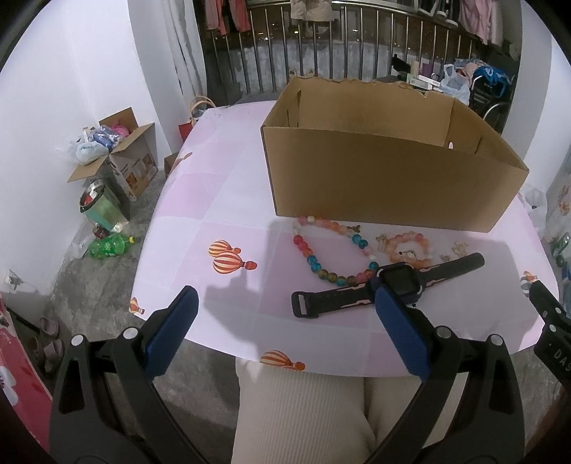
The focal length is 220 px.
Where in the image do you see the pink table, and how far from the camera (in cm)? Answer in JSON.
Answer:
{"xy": [228, 200], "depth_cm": 29.1}

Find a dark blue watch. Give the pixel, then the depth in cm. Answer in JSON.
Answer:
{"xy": [400, 282], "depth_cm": 17.6}

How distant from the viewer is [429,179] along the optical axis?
0.180 meters

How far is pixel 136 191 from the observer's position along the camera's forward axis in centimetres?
108.3

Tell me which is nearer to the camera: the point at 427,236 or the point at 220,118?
the point at 427,236

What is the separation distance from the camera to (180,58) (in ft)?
2.829

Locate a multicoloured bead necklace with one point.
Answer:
(323, 250)

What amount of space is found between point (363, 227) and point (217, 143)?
0.332 meters

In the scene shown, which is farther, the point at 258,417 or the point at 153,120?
the point at 153,120

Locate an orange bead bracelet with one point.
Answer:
(410, 246)

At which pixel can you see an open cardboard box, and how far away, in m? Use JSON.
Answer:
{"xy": [385, 178], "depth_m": 0.193}

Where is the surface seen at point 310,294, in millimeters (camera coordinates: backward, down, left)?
(-193, 59, -22)

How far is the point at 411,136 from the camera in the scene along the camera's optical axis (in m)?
0.356

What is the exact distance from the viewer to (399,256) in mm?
208

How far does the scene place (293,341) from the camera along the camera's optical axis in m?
0.171

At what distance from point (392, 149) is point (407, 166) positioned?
2.5 cm

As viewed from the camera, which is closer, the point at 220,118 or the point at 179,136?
the point at 220,118

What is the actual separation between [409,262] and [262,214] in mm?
179

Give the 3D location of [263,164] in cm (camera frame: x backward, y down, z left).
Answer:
(-33.6, -10.3, 3.6)

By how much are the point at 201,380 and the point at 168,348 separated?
694 mm

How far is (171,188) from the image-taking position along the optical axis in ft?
1.073

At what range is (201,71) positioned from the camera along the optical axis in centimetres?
101.9
